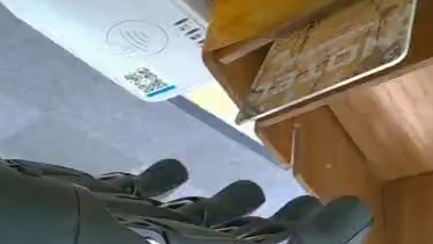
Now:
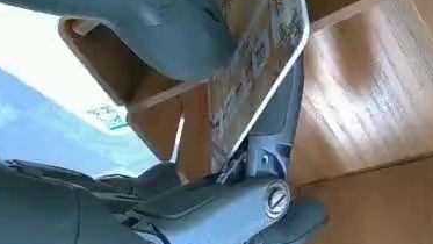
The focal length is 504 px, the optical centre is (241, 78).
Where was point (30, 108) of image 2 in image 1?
[54, 109]
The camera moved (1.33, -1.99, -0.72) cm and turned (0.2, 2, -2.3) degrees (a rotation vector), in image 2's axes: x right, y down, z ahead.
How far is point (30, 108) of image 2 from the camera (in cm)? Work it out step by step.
Match in image 1: (54, 109)
Lens distortion: small
Corrected for the turn = (54, 109) rotated by (-0.2, -2, 2.3) degrees = (33, 103)
Shift in y = 103 - 108 = -5 px, too small to triangulate
Depth by eye ≈ 196.3 cm
